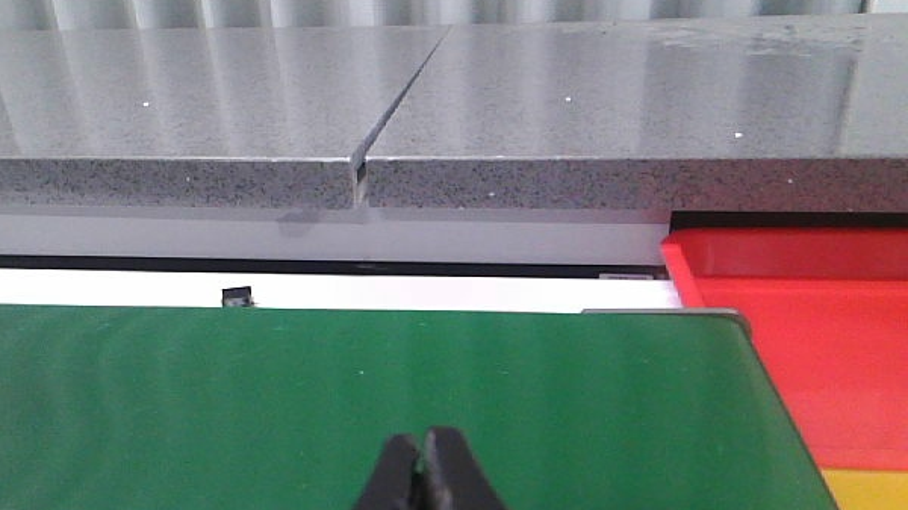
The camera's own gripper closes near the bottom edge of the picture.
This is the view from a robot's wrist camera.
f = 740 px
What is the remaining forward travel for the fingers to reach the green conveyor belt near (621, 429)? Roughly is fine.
16 centimeters

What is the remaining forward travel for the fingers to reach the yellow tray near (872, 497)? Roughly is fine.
17 centimeters

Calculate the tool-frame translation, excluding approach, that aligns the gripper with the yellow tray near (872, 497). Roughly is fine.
19 centimeters right, 13 centimeters down

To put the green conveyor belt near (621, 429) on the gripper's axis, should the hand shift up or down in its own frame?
down

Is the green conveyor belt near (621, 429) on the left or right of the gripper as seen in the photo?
right

